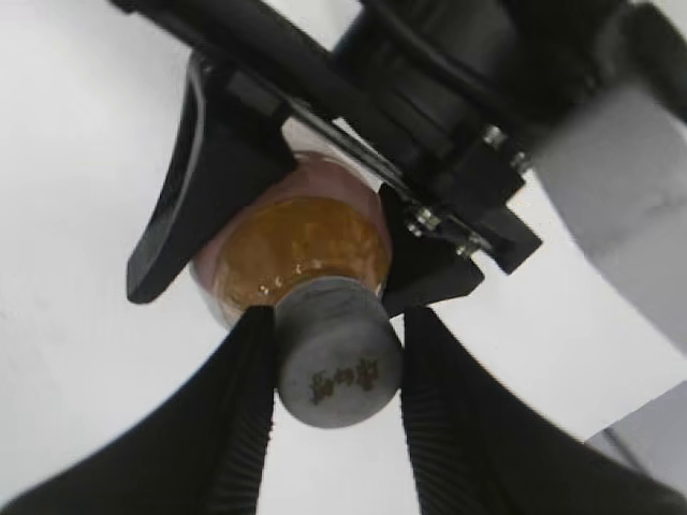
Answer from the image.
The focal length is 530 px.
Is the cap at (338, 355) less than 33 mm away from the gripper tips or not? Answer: Yep.
